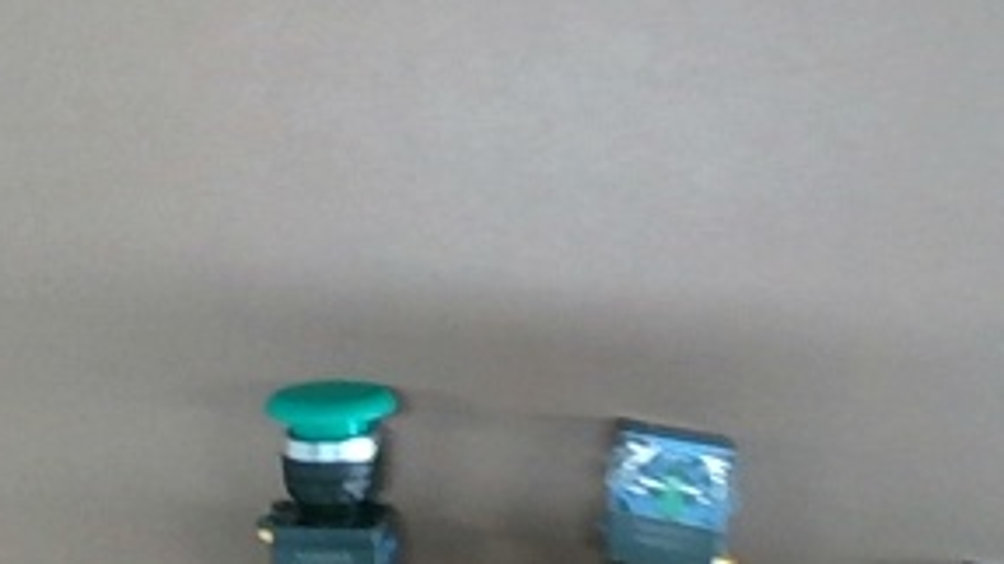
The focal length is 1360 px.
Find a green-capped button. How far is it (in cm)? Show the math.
Pixel: (313, 408)
Opposite edges: (267, 409), (397, 409)
Span in the image = 397 - 267 = 130 px
True span ≈ 3.8 cm
Distance from the camera = focal length × true span / span in the image = 1360 × 3.8 / 130 = 39.8 cm
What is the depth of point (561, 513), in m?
0.418
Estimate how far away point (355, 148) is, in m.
0.421
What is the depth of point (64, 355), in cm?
42.8
